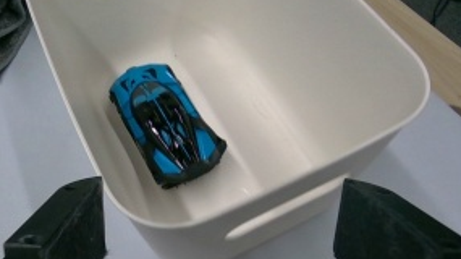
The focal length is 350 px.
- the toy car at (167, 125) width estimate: 2.5 inches.
